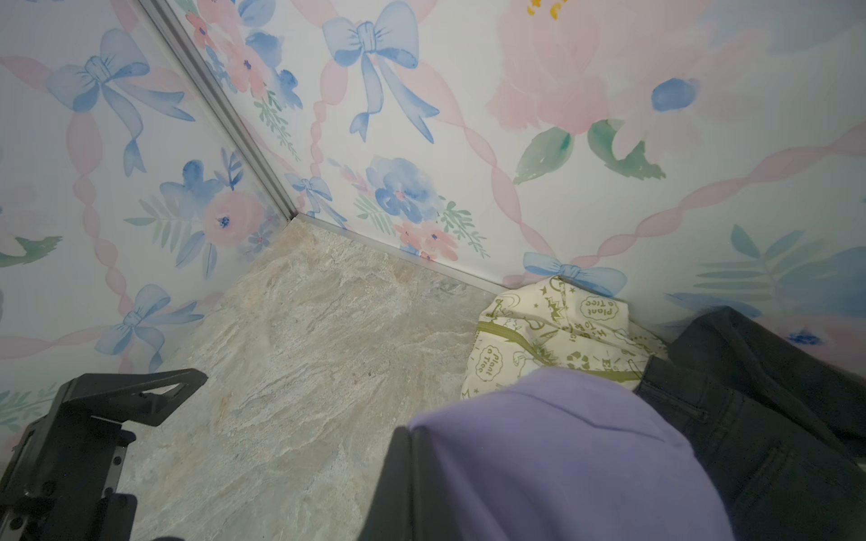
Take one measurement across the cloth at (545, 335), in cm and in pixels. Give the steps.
True size ≈ 26.2 cm
Edges: (475, 339), (644, 330)
Size in pixels = √((644 − 475)² + (339 − 330)²) = 169 px
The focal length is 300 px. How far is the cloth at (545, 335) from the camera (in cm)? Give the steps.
Depth = focal length × true size ÷ size in pixels = 300 × 26.2 ÷ 169 = 46.5 cm
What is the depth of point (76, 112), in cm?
46.5
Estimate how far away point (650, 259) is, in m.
0.39
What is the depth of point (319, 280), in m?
0.66
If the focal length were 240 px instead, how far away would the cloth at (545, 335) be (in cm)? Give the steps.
Depth = focal length × true size ÷ size in pixels = 240 × 26.2 ÷ 169 = 37.2 cm
